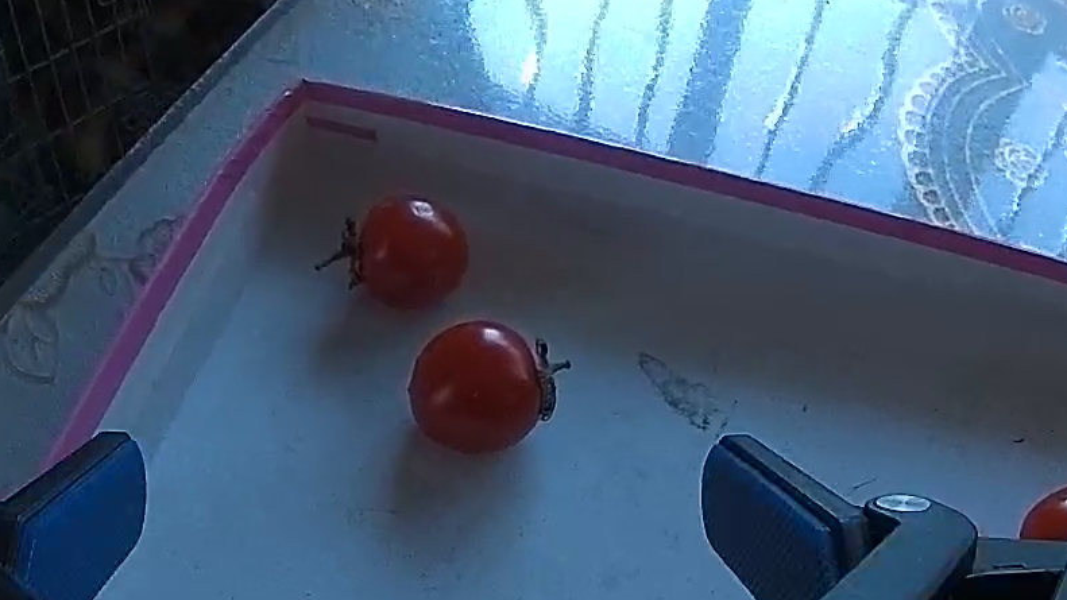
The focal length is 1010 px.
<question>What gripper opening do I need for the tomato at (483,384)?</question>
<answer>Probably around 1.2 in.</answer>
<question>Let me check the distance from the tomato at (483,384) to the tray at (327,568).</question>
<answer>About 1.9 in.</answer>
